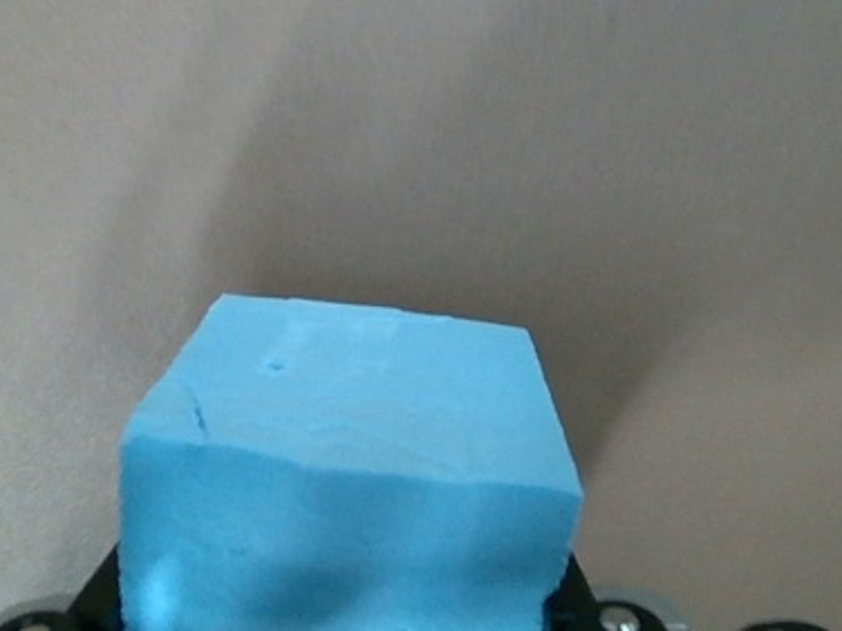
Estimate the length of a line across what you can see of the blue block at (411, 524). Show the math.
Actual span ~ 5.8 cm
Opposite edges: (122, 524), (574, 524)
Span in the image = 574 - 122 = 452 px
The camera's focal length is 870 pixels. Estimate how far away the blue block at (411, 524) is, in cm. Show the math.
Depth = focal length * actual span / span in the image = 870 * 5.8 / 452 = 11.2 cm
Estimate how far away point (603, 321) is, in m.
0.18
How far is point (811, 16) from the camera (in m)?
0.17
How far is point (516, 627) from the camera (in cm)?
11.4
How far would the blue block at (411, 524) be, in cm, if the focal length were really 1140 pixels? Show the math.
Depth = focal length * actual span / span in the image = 1140 * 5.8 / 452 = 14.6 cm
